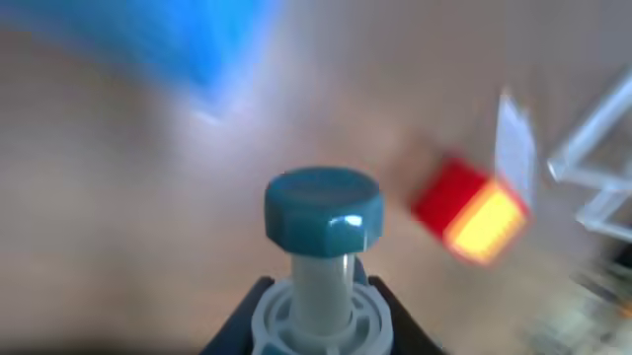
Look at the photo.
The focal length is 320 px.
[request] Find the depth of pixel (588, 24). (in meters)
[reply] 0.379
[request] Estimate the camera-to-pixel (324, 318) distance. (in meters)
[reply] 0.063
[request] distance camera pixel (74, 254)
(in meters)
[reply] 0.204
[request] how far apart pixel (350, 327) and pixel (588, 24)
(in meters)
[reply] 0.499
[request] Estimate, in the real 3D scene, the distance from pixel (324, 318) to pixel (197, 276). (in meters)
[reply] 0.233
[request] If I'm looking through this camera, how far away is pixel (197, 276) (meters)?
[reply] 0.268
